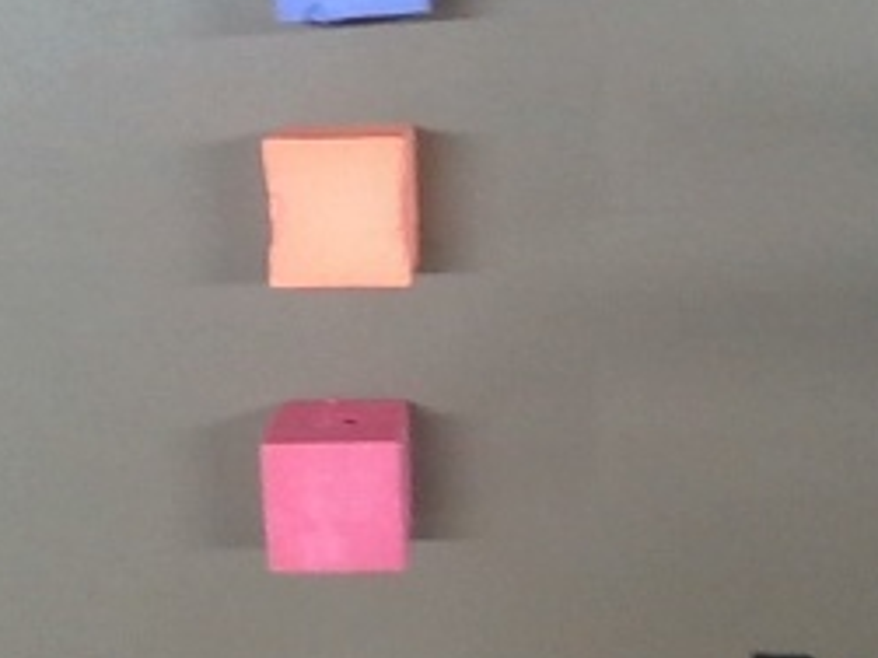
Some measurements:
Q: Is the red-pink cube seen at (334, 456) more than 4 inches wide? (yes/no)
A: No.
Q: With an aperture of 1 inch, is the gripper too narrow for the orange block seen at (341, 183)? (yes/no)
A: Yes.
Q: From the orange block seen at (341, 183), in which camera directions and by how much does the red-pink cube seen at (334, 456) lie? Left/right, up/down, forward/back please.
A: Left 0.2 inches, down 4.6 inches, forward 0.6 inches.
